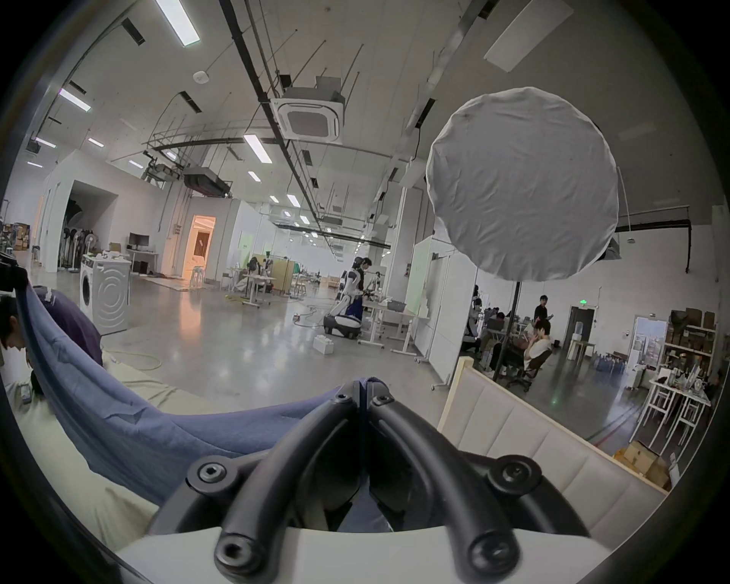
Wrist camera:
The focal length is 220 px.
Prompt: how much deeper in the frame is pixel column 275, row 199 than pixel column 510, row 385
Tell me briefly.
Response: 4.28 metres, approximately.

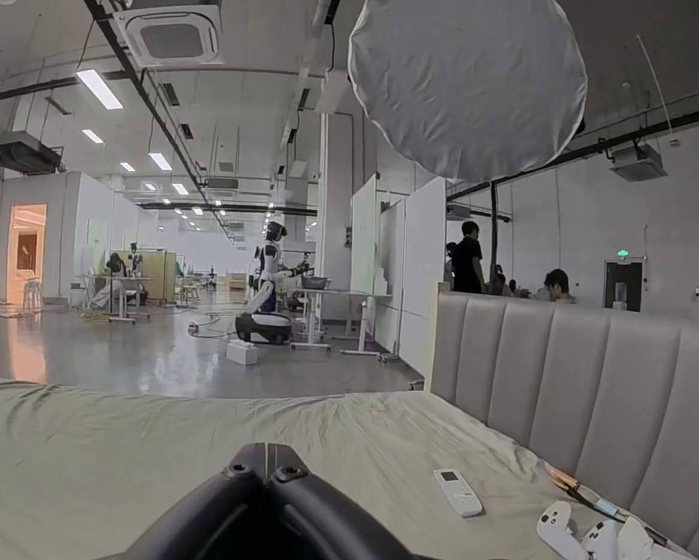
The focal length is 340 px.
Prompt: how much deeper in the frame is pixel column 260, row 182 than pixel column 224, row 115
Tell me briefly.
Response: 1.01 metres, approximately.

